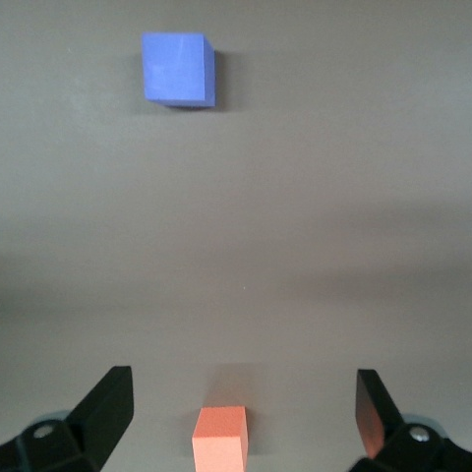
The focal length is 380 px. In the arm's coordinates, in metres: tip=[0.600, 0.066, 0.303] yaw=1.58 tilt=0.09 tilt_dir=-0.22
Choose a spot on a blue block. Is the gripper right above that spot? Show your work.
Blue block: pixel (179, 63)
Going straight down, the gripper lands at: (266, 234)
Offset right in the picture ≈ -0.080 m
Offset up in the picture ≈ 0.183 m
Picture right, in the arm's axes = (cos(yaw), sin(yaw)) = (cos(1.58), sin(1.58)) = (-0.009, 1.000)
Picture up, in the arm's axes = (-sin(yaw), cos(yaw)) = (-1.000, -0.009)
Move = offset right × picture right + offset up × picture up = -0.080 × (-0.009, 1.000) + 0.183 × (-1.000, -0.009) = (-0.182, -0.082) m
New position = tip + move = (0.600, 0.066) + (-0.182, -0.082) = (0.418, -0.016) m
Distance to move = √((-0.182)² + (-0.082)²) = 0.200 m
Lined up (within 0.02 m)? 0.200 ≥ 0.02, so no
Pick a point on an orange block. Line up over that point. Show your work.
Orange block: pixel (221, 437)
Going straight down, the gripper lands at: (266, 234)
Offset right in the picture ≈ -0.057 m
Offset up in the picture ≈ -0.245 m
Picture right, in the arm's axes = (cos(yaw), sin(yaw)) = (cos(1.58), sin(1.58)) = (-0.009, 1.000)
Picture up, in the arm's axes = (-sin(yaw), cos(yaw)) = (-1.000, -0.009)
Move = offset right × picture right + offset up × picture up = -0.057 × (-0.009, 1.000) + (-0.245) × (-1.000, -0.009) = (0.246, -0.055) m
New position = tip + move = (0.600, 0.066) + (0.246, -0.055) = (0.846, 0.011) m
Distance to move = √(0.246² + (-0.055)²) = 0.252 m
Lined up already (within 0.02 m)? 0.252 ≥ 0.02, so no
